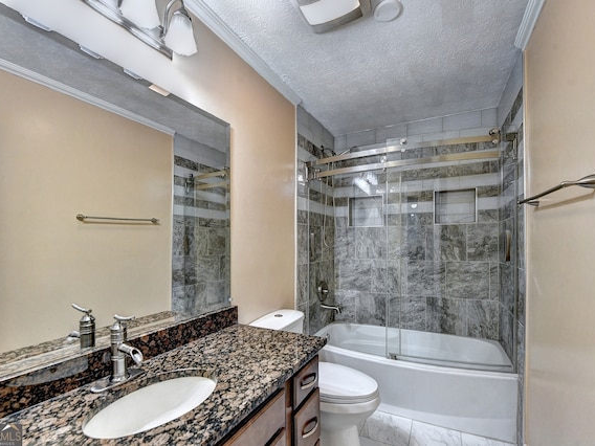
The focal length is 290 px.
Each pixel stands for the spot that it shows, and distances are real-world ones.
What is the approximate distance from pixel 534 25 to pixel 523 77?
0.97 ft

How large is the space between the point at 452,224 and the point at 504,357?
1108 millimetres

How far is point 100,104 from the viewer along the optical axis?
1.01m

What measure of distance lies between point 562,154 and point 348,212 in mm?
1973

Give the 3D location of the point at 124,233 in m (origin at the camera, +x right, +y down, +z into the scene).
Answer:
(-0.66, 0.04, 1.08)

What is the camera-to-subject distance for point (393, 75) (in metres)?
2.03

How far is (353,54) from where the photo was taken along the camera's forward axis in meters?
1.78

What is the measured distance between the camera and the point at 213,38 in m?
1.51

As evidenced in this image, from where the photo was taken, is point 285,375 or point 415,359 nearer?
point 285,375

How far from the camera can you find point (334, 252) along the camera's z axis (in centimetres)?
310

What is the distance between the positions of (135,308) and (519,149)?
226cm

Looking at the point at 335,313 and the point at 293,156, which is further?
the point at 335,313

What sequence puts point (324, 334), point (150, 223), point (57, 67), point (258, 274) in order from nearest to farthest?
point (57, 67)
point (150, 223)
point (258, 274)
point (324, 334)

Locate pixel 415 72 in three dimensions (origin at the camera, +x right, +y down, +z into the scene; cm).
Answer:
(81, -103, 200)

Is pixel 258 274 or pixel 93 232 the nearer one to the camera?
pixel 93 232

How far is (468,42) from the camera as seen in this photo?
168cm

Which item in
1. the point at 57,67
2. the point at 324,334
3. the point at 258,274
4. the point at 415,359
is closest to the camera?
the point at 57,67

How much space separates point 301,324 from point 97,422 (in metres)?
1.31

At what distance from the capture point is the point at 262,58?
1.80 metres

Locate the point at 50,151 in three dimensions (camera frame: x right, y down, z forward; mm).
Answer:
(-758, -220, 863)

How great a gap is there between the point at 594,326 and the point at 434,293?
1877 mm

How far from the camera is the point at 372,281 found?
2918 millimetres

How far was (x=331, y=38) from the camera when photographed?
1.63 m
